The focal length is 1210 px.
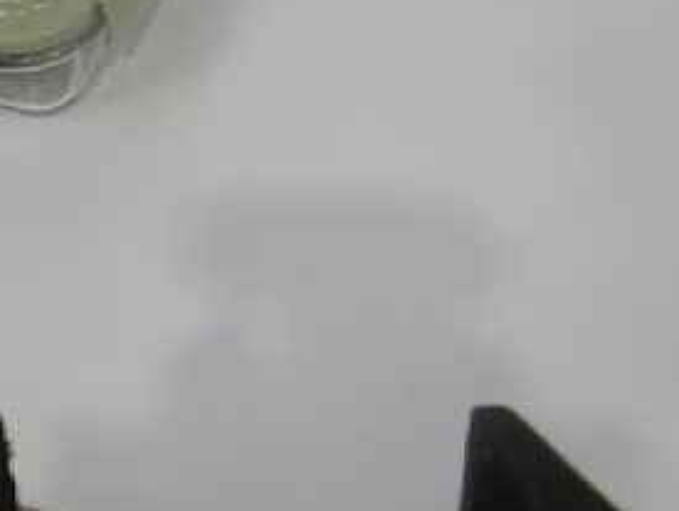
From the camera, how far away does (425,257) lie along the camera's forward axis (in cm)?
39.9

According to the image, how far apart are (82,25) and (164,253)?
78mm

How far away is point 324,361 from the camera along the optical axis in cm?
37.6

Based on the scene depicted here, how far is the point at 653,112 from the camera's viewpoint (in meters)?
0.436

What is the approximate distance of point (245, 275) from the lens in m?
0.393

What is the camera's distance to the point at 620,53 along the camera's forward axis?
17.80 inches

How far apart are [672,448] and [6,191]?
0.753 feet

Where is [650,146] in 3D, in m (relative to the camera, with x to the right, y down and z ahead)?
(0.106, -0.037, 0.427)

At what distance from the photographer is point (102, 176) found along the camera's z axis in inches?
16.30

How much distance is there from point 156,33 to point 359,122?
0.287 feet

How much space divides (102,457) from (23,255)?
8.0cm

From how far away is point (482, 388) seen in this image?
0.372 m

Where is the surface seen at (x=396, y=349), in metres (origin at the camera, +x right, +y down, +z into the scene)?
(0.017, 0.029, 0.379)

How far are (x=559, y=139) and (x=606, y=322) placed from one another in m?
0.074

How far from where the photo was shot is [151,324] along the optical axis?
38.1 cm

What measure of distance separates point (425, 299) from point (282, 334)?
0.047 m

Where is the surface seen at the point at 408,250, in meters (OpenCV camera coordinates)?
(0.022, -0.002, 0.400)

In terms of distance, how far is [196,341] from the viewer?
0.378 meters
